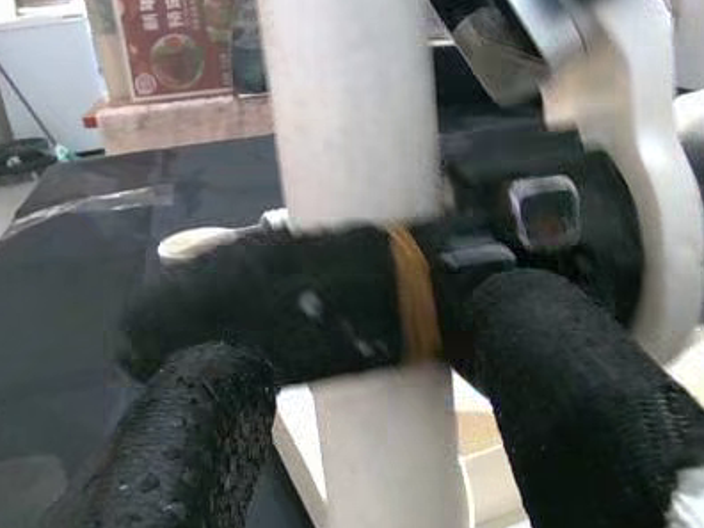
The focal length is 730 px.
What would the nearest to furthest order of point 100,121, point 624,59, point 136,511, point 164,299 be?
point 136,511, point 164,299, point 624,59, point 100,121

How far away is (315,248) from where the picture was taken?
0.125m

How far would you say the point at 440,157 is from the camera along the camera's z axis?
0.144 metres

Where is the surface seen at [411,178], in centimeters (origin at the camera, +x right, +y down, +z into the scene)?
(1.1, -1.6, 13.5)

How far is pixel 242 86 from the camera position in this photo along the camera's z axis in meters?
1.114

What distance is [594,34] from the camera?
0.471 feet

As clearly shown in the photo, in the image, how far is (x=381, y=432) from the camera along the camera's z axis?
0.504 ft

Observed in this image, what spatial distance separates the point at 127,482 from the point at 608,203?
113mm

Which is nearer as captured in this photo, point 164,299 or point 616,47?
point 164,299

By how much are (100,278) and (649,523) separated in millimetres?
499

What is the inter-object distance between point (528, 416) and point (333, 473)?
0.099 m

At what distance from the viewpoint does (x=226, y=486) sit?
2.86 inches

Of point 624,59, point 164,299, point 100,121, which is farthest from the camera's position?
point 100,121

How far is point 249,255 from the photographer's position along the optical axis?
0.400 ft

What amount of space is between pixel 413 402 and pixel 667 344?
0.054m

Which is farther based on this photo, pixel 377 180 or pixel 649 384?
pixel 377 180

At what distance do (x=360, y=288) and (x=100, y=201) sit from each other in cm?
61.5

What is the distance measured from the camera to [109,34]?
1105 mm

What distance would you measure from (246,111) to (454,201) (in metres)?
1.020

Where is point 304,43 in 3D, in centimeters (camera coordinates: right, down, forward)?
(-0.9, -4.0, 13.4)

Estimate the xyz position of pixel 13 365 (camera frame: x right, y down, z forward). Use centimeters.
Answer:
(-19.7, 5.9, 41.4)

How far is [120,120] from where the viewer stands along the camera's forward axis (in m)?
1.096

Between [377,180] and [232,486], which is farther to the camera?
[377,180]
